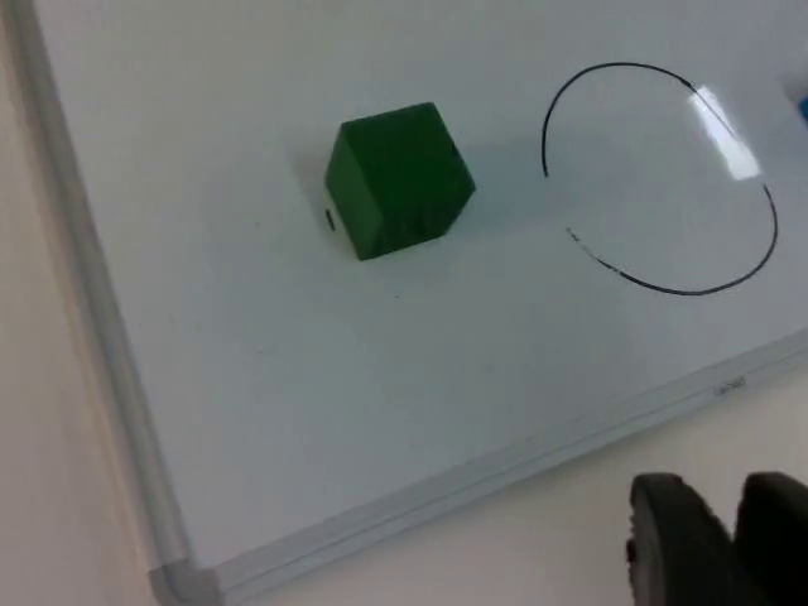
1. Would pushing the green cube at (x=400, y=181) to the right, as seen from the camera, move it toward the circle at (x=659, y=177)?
yes
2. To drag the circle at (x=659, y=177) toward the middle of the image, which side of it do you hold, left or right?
left
